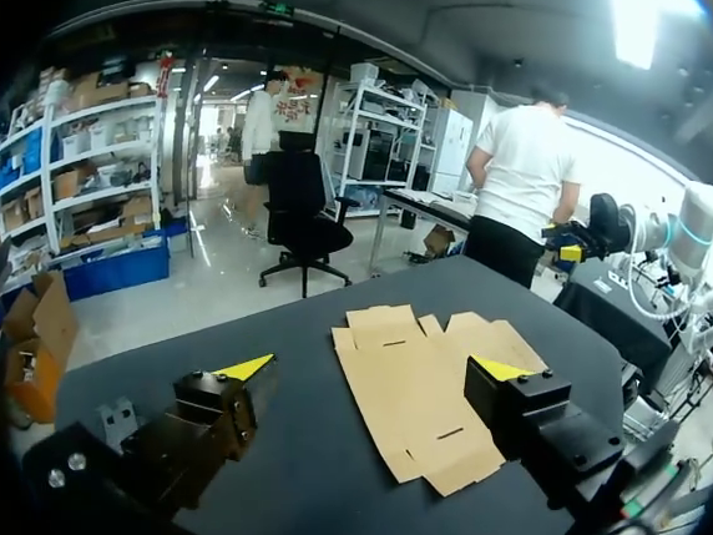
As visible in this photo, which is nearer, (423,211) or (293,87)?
(423,211)

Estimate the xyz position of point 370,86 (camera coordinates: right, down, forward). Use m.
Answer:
(0.127, -1.959, 2.355)

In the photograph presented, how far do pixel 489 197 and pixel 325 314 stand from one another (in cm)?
89.3

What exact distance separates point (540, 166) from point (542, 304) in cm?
57.3

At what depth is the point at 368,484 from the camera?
224 mm

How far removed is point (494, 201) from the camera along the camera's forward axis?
38.62 inches

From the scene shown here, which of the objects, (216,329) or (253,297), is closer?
(216,329)

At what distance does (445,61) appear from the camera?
9.498 feet

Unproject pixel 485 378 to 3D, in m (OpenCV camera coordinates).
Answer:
(0.045, 0.040, 0.079)

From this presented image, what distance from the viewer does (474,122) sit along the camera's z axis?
3631 millimetres

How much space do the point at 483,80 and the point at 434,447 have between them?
16.313ft

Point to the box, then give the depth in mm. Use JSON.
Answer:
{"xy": [398, 349], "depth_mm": 440}

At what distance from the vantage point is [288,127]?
257.1 centimetres

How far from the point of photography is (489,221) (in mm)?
995

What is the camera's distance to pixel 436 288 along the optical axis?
656 mm

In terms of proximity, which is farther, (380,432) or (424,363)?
(424,363)

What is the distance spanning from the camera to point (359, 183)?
2.912 metres

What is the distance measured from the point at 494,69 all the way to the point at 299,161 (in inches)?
154.88
